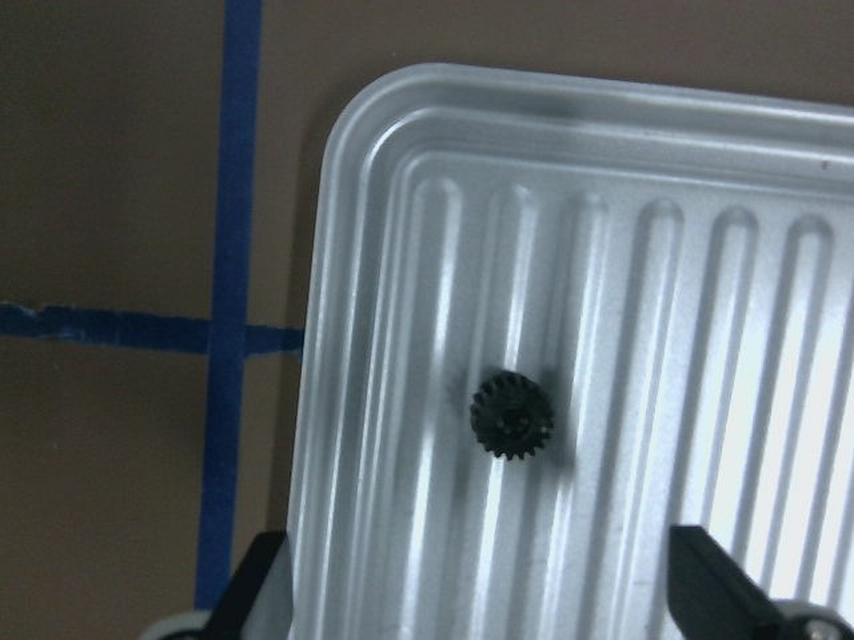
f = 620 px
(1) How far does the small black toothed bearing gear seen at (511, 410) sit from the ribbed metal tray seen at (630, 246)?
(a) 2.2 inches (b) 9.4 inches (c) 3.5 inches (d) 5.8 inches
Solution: (a) 2.2 inches
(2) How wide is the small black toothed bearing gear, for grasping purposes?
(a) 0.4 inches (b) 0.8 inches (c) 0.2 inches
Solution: (b) 0.8 inches
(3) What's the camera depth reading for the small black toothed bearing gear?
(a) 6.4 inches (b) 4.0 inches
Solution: (a) 6.4 inches
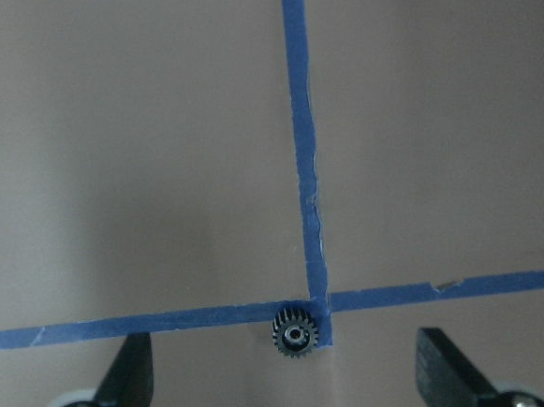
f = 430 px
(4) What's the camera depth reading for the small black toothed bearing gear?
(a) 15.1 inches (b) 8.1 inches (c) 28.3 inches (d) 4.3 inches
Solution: (b) 8.1 inches
